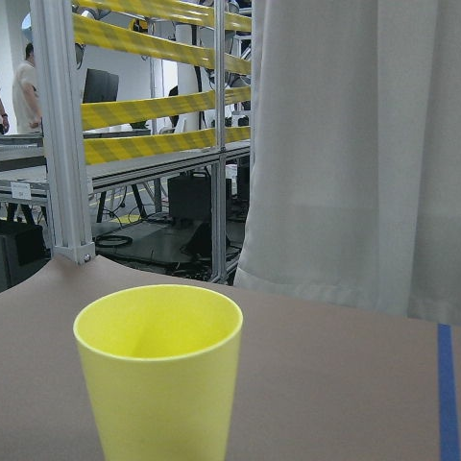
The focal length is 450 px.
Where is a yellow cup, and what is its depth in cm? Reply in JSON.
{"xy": [158, 345], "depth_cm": 25.1}
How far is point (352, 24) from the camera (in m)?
0.911
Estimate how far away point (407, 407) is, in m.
0.285
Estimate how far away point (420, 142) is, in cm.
83.0
